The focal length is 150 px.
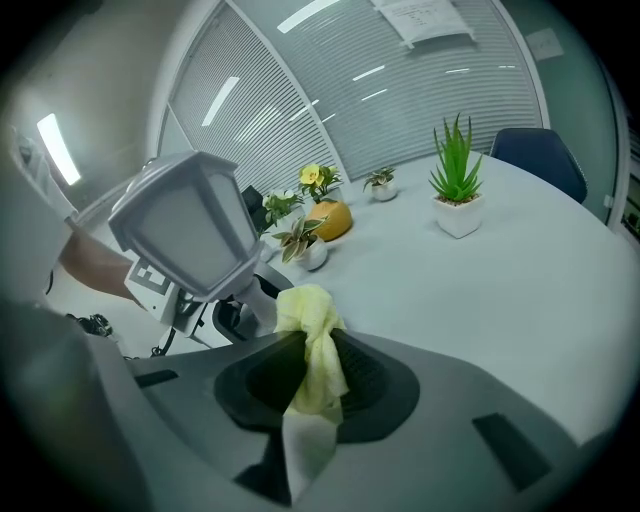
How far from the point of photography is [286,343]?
0.084 meters

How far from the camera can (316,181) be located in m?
0.358

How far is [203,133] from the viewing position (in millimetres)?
865

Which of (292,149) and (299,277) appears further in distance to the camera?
(292,149)

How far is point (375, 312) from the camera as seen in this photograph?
139 mm

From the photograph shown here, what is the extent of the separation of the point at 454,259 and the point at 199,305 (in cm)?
28.4

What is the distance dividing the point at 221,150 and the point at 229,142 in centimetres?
13.0

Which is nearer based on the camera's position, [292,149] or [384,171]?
[384,171]

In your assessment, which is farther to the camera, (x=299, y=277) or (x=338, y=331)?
(x=299, y=277)

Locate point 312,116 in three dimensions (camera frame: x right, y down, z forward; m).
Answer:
(-0.024, -0.695, 0.601)

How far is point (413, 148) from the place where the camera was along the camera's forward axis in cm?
53.9

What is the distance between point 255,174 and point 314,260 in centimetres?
103.8

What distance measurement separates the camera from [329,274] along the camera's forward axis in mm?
225

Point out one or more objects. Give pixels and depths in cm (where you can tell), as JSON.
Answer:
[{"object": "yellow cloth", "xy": [317, 353], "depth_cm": 9.6}, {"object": "spiky green plant", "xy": [457, 185]}]

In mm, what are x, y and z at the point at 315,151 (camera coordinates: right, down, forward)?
(-10, -562, 728)

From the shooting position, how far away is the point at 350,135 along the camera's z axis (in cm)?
61.8

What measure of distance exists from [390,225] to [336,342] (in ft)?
0.724

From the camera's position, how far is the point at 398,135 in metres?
0.533
